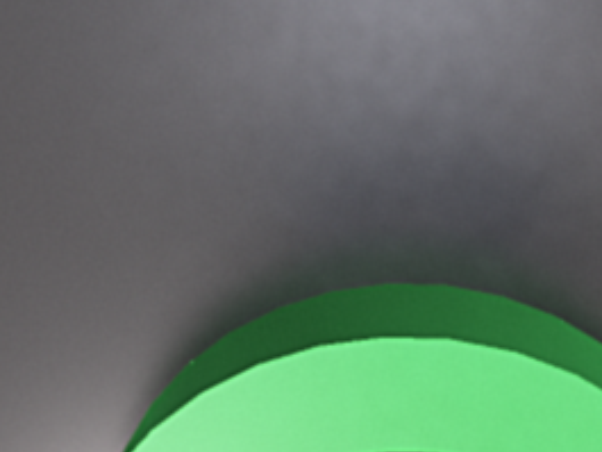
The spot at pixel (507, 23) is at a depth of 0.166 meters.
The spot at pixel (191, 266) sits 0.184 meters from the camera.
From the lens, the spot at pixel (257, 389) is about 0.163 meters away.
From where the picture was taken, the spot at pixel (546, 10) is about 0.165 meters away.
